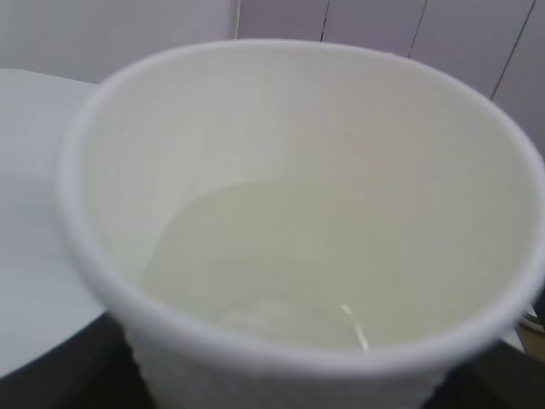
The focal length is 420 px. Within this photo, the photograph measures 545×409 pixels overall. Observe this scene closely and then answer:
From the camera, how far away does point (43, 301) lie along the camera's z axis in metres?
0.25

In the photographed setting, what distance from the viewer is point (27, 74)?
0.52 meters

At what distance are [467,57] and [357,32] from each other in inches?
14.74

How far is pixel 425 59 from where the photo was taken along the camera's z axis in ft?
4.78

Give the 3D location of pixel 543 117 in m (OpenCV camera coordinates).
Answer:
(0.886, -0.240, 1.381)

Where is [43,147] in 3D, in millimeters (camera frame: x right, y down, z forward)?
(-211, -39, 390)

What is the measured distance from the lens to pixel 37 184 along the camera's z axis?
0.34 metres

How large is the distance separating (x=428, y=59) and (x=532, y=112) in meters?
0.38

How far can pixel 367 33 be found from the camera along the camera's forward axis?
1460mm

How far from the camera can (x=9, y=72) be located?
51.9cm

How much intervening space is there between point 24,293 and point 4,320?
2.1cm

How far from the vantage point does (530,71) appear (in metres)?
1.34

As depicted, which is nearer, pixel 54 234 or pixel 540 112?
pixel 54 234

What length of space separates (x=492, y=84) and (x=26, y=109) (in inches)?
55.63

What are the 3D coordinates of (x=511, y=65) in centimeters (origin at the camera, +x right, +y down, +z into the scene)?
(76.6, -40.2, 135.7)

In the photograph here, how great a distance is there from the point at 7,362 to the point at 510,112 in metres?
1.57

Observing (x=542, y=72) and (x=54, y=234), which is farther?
(x=542, y=72)

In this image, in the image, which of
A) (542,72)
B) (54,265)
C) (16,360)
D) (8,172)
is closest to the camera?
(16,360)

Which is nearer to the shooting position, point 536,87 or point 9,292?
point 9,292

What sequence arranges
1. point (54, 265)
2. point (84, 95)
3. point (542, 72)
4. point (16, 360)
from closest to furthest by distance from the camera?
point (16, 360), point (54, 265), point (84, 95), point (542, 72)

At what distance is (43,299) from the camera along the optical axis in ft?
0.83

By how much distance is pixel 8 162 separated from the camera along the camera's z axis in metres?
0.36

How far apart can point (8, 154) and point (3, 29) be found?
284 mm
